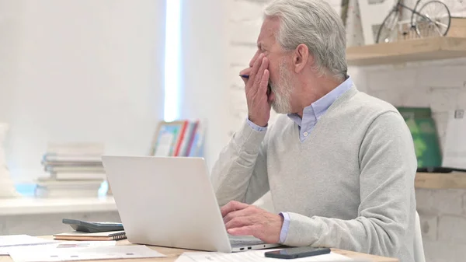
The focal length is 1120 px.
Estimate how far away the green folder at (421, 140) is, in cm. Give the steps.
Opposite edges: (419, 119), (432, 168)
True size across the line of sight: about 14.0 cm
Size in pixels = sqrt((432 - 419)^2 + (168 - 119)^2) = 51 px
Distance = focal length * true size / size in pixels = 1120 * 14.0 / 51 = 307.5 cm
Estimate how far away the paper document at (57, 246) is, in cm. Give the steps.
Opposite edges: (0, 251), (113, 241)
True size across the line of sight: about 23.5 cm
Size in pixels = sqrt((113 - 0)^2 + (251 - 241)^2) = 113 px
Distance = focal length * true size / size in pixels = 1120 * 23.5 / 113 = 232.9 cm
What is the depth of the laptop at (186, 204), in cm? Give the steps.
Opposite edges: (102, 158), (252, 237)
True size across the line of sight: about 34.3 cm
Size in pixels = sqrt((252 - 102)^2 + (237 - 158)^2) = 170 px
Distance = focal length * true size / size in pixels = 1120 * 34.3 / 170 = 226.0 cm
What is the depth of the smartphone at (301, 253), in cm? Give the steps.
Opposite edges: (264, 255), (330, 250)
True size across the line of sight: about 12.7 cm
Size in pixels = sqrt((330 - 264)^2 + (255 - 250)^2) = 66 px
Distance = focal length * true size / size in pixels = 1120 * 12.7 / 66 = 215.5 cm
